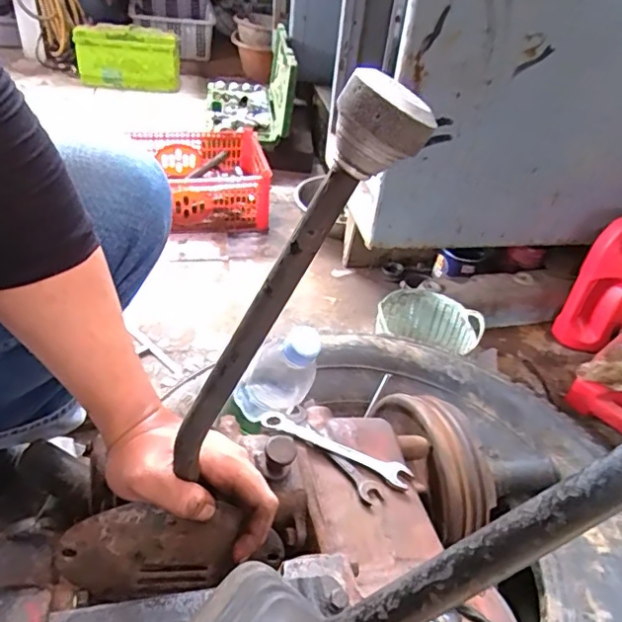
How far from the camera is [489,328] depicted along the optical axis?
1147mm

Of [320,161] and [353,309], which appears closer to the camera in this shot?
[353,309]

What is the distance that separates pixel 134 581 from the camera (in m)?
0.392

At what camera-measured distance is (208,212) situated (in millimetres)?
1266

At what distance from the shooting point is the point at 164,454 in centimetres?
37.9

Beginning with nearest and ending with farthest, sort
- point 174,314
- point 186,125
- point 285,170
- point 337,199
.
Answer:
point 337,199 < point 174,314 < point 285,170 < point 186,125

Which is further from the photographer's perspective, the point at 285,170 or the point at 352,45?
the point at 285,170

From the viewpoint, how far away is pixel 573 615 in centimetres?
55.0

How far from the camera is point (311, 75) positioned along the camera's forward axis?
5.018 ft

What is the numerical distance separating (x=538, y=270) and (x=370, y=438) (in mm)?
746

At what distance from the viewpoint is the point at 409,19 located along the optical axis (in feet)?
2.653

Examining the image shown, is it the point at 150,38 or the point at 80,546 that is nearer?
the point at 80,546

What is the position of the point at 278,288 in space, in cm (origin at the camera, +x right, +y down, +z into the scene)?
(-1.6, -1.1, 27.1)

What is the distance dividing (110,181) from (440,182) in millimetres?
640

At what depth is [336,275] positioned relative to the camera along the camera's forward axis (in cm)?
122.7

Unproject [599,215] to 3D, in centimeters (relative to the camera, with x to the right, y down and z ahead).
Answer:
(52.9, -17.4, 100.8)

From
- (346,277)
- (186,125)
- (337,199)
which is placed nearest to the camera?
(337,199)

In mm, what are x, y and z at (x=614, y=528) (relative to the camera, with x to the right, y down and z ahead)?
(334, 239, 605)

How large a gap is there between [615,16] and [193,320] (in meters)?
0.854

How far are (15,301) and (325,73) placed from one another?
129.4cm

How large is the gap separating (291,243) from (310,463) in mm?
330

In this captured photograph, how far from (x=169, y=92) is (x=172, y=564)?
1729 millimetres

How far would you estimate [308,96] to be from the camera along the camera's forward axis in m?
1.741
